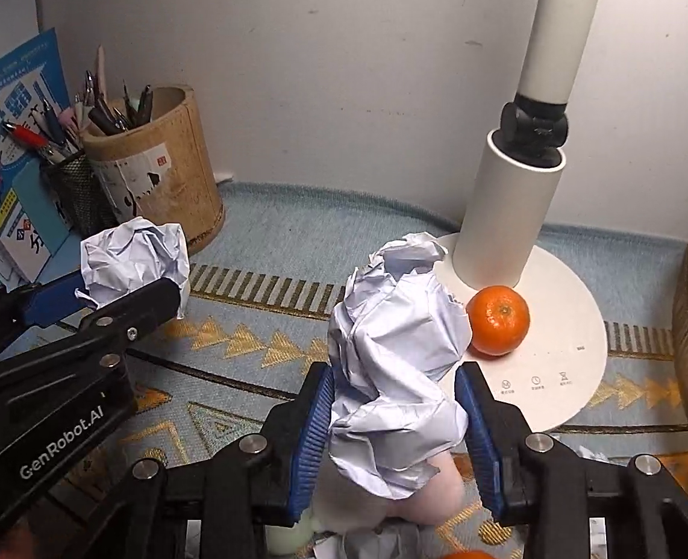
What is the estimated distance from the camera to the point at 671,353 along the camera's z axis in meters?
0.204

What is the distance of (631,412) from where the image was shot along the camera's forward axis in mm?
183

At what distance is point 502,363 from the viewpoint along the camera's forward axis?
0.662 feet

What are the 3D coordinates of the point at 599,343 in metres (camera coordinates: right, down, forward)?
(0.168, 0.043, 0.202)

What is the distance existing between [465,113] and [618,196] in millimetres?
144

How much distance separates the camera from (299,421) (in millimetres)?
90

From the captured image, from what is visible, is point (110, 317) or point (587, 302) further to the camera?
point (587, 302)

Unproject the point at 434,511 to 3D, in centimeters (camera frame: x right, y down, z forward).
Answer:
(3.9, 10.9, 14.6)

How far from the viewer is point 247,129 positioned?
28.2 cm

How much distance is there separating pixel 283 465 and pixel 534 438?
0.057m

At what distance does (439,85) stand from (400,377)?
0.204 m

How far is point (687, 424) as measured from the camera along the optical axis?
0.544ft

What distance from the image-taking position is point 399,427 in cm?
8.6

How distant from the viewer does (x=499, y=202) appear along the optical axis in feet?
0.600

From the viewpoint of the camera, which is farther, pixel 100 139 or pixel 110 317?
pixel 100 139

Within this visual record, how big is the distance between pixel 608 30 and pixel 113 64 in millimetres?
387

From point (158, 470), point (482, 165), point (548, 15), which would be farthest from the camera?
point (482, 165)

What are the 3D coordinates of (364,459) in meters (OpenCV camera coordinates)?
(0.005, 0.050, 0.095)

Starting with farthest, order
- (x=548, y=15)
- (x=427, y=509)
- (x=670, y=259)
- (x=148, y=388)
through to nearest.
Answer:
(x=670, y=259) → (x=148, y=388) → (x=427, y=509) → (x=548, y=15)

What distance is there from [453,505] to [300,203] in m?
0.259

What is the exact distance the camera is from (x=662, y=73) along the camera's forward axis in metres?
0.150

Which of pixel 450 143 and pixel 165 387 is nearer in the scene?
pixel 165 387

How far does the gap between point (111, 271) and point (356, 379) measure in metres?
0.117
